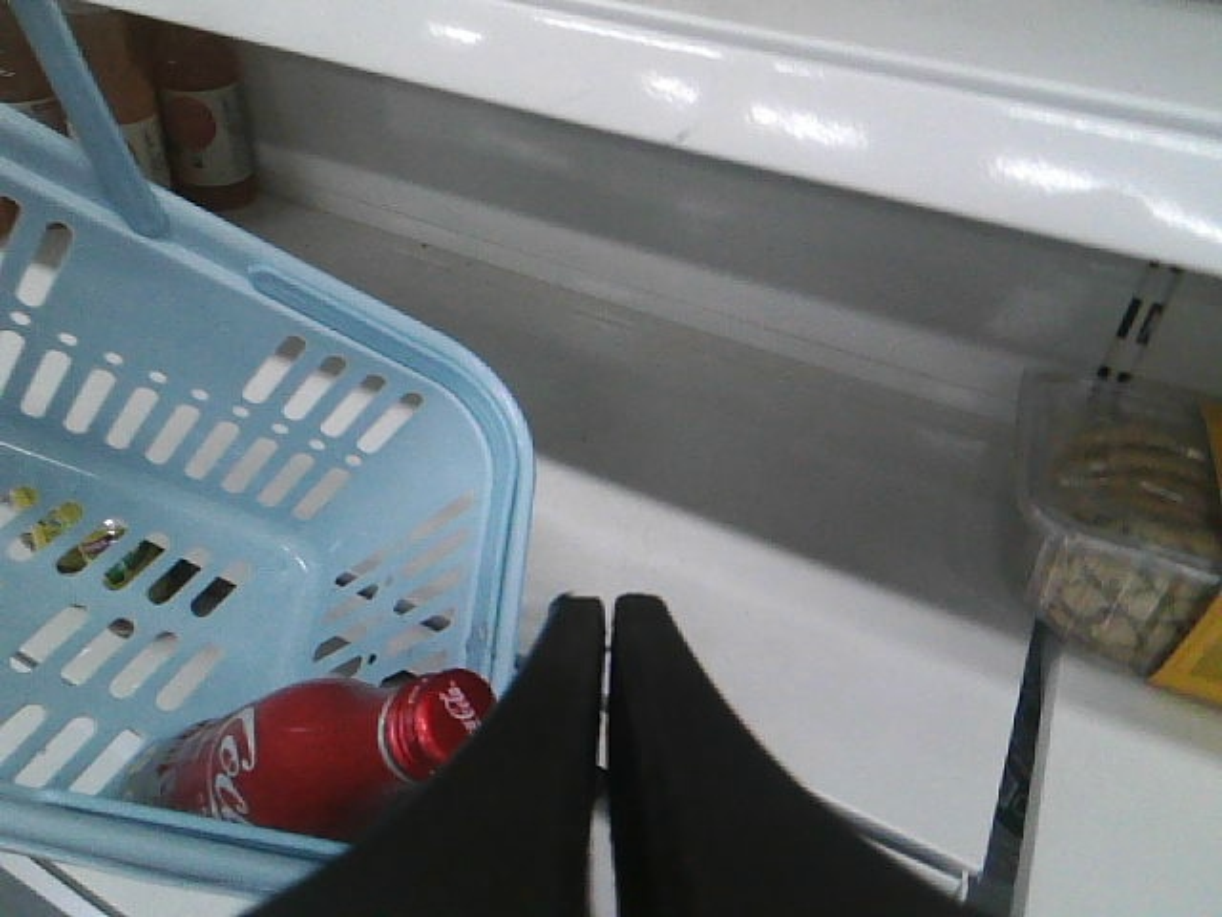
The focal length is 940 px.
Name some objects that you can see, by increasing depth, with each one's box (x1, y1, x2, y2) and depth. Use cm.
red soda bottle: [122, 669, 493, 841]; 25.0 cm
blue plastic basket: [0, 0, 533, 890]; 39.1 cm
clear plastic food container: [1018, 374, 1222, 676]; 44.7 cm
brown bottle: [61, 0, 170, 187]; 70.1 cm
brown bottle: [153, 23, 256, 210]; 77.7 cm

